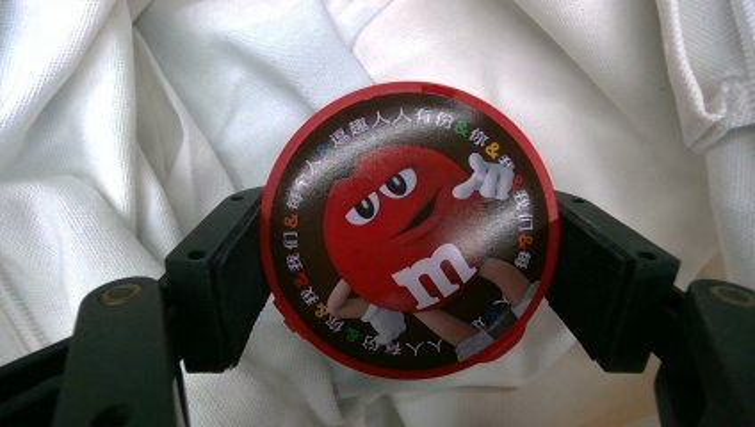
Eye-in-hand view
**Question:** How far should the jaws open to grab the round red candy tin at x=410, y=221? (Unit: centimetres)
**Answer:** Approximately 6.4 cm.

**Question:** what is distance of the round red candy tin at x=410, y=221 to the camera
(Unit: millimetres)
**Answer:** It's 83 mm away.

